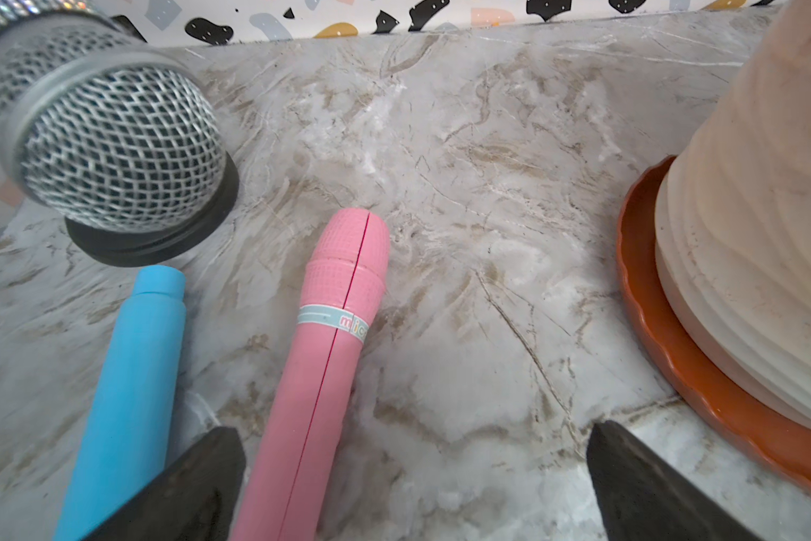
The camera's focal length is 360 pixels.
Input: In the wrist image, what vertical offset does the glittery silver microphone near [107, 144] have from the end effector's pointing axis?
A. up: 6.8 centimetres
B. down: 6.8 centimetres
Output: A. up: 6.8 centimetres
Input: How far sideways must you move the gripper to be aligned with the glittery silver microphone near [107, 144]?
A. left: 7.5 centimetres
B. right: 7.5 centimetres
Output: A. left: 7.5 centimetres
Input: how far do I still have to push forward to be even with the pot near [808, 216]
A. 46.1 centimetres
B. 11.4 centimetres
C. 23.0 centimetres
D. 5.7 centimetres
Output: D. 5.7 centimetres
Input: how far left or right do the fingers have to go to be in line with the pot
A. right: 14.2 centimetres
B. left: 14.2 centimetres
Output: A. right: 14.2 centimetres
Input: What distance is the pink toy microphone near [336, 348] from the robot's fingertips?
A. 8.5 centimetres
B. 4.8 centimetres
Output: A. 8.5 centimetres
Input: How much distance separates the camera from the glittery silver microphone near [107, 144]?
A. 8.6 centimetres
B. 4.2 centimetres
Output: A. 8.6 centimetres
Input: What vertical correction in the tool frame aligns the tool tip with the pot?
A. up: 3.7 centimetres
B. down: 3.7 centimetres
Output: A. up: 3.7 centimetres
